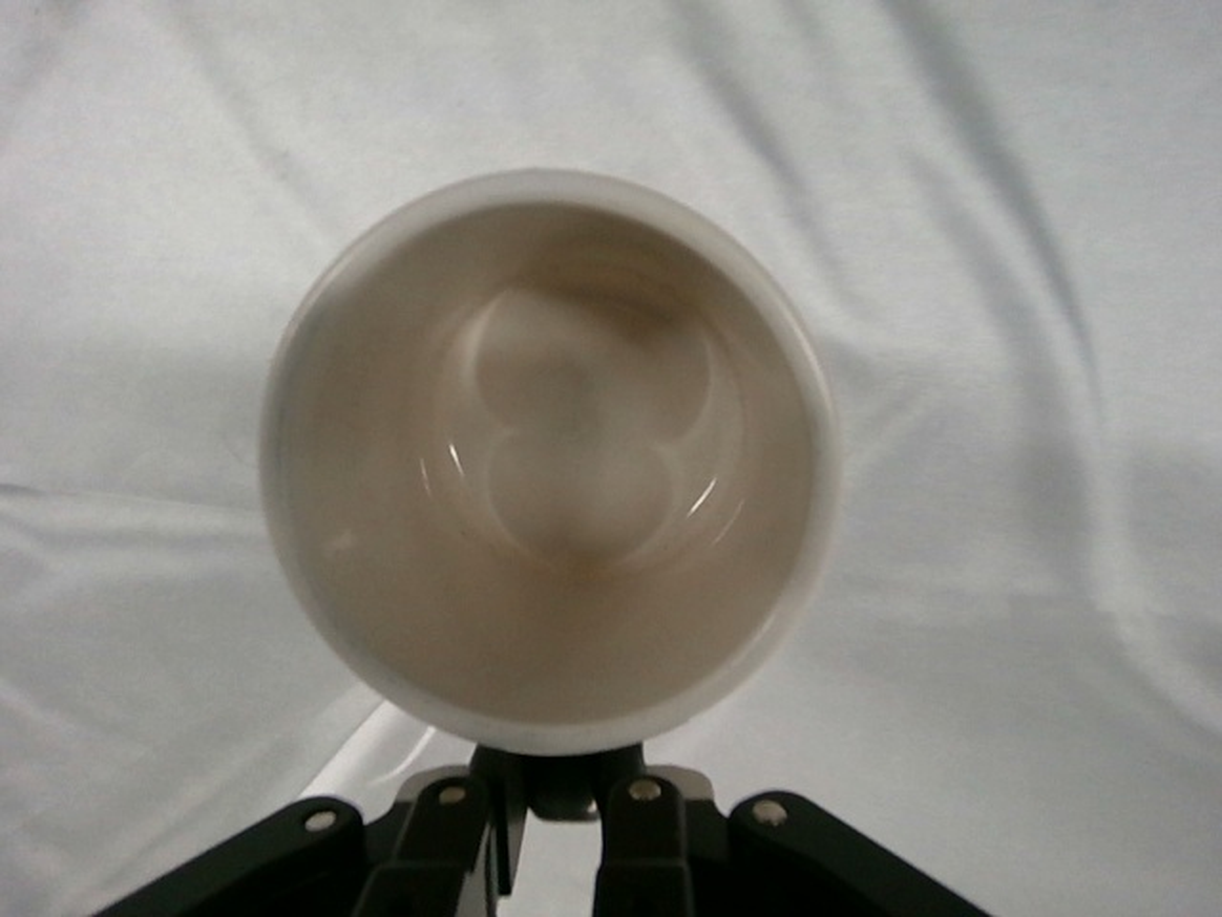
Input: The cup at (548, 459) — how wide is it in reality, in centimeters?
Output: 10.2cm.
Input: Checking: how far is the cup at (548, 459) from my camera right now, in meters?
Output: 0.194m.
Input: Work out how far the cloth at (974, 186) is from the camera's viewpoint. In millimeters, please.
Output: 270mm.
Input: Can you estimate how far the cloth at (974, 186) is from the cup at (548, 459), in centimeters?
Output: 19.6cm.
